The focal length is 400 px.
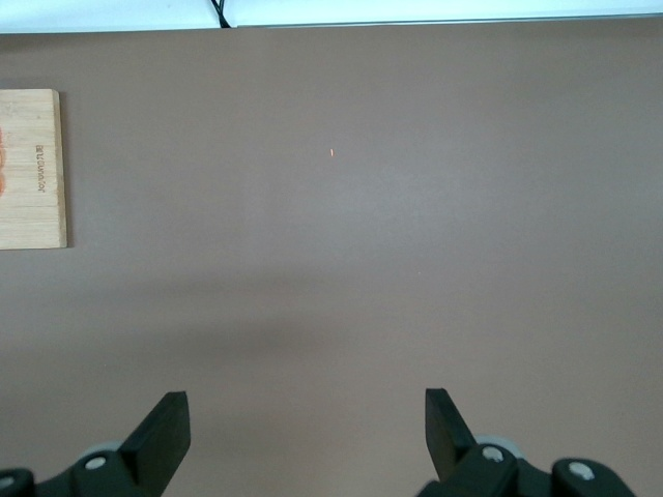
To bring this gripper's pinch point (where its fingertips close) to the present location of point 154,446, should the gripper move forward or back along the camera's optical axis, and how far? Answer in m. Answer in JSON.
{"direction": "back", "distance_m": 0.044}

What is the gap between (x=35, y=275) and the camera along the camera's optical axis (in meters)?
0.620

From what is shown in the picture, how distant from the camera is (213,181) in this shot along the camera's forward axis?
616 millimetres

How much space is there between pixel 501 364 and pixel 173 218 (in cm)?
56.5

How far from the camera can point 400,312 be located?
0.629 meters

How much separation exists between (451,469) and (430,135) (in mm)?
568

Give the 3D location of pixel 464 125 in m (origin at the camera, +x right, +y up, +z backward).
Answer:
(0.201, 0.192, -0.616)

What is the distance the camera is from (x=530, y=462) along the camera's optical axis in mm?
643

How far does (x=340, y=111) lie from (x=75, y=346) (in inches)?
21.84

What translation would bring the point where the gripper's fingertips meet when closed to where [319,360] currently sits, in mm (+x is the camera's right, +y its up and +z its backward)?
(-12, -115, -467)

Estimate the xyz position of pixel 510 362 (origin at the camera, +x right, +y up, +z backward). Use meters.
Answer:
(0.280, -0.180, -0.634)

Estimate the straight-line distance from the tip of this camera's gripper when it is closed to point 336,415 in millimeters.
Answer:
514

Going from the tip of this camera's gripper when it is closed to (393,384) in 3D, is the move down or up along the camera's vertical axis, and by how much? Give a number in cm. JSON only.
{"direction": "down", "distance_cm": 15.4}

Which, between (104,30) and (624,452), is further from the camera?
(624,452)

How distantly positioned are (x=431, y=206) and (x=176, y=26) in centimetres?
47.4

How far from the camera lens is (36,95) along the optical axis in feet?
1.933

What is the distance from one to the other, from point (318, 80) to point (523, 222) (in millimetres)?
386

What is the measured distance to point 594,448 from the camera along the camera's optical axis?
0.642 m

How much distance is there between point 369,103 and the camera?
0.613m

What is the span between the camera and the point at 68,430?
2.075 feet

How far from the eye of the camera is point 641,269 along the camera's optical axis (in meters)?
0.629

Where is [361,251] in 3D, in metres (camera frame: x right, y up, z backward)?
(0.042, -0.001, -0.624)

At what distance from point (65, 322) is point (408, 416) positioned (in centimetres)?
56.2
